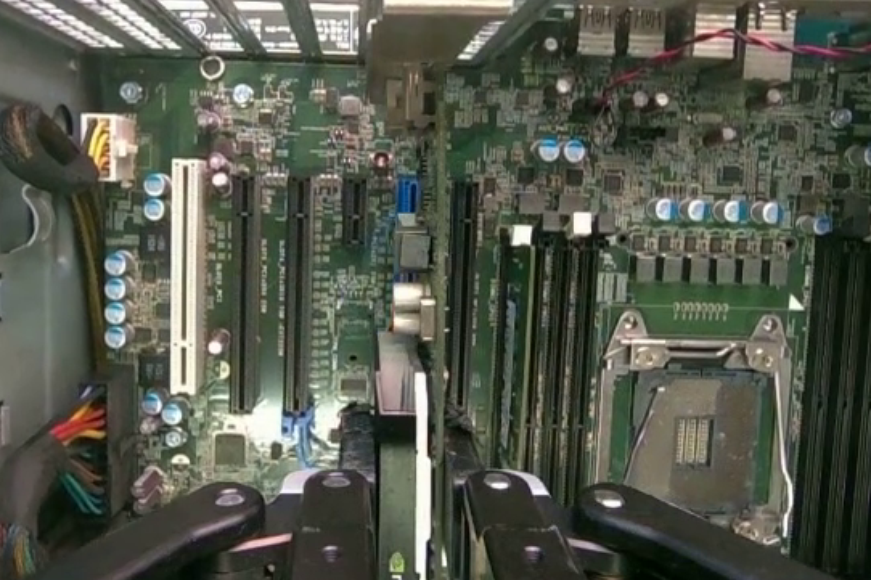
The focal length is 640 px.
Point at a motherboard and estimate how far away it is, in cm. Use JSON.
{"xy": [611, 241], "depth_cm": 24.2}
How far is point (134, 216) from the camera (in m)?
0.24
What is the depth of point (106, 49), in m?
0.22
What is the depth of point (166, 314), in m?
0.24
